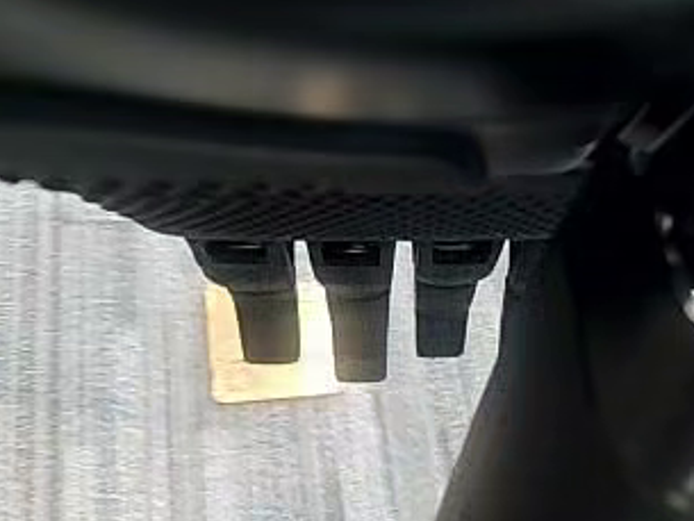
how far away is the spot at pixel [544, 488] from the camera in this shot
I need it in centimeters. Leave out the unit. 7.2
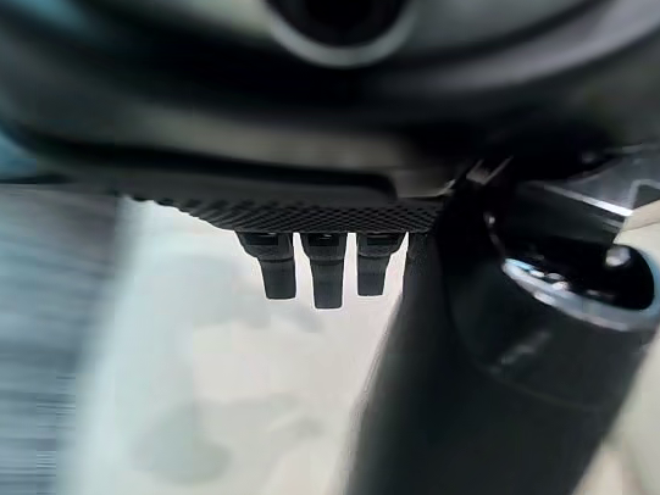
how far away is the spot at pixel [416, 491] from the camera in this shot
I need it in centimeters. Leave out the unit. 8.3
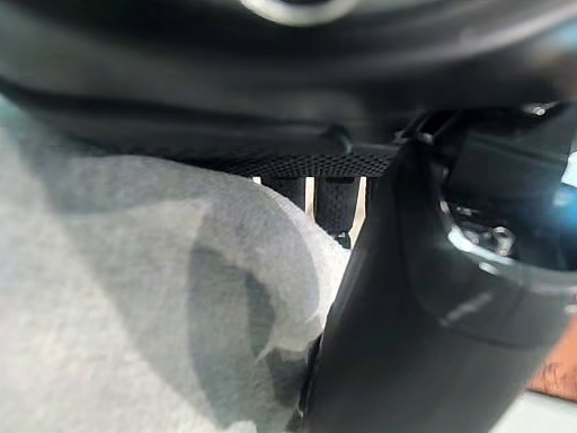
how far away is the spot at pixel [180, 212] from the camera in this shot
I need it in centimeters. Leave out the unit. 8.9
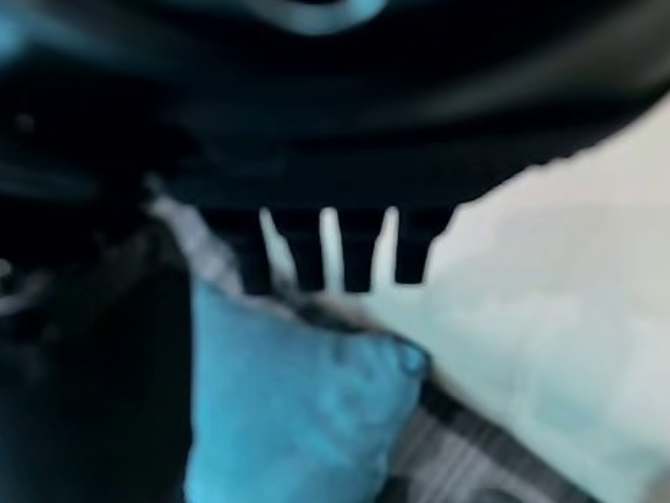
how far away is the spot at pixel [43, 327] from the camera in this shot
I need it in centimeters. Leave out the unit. 6.1
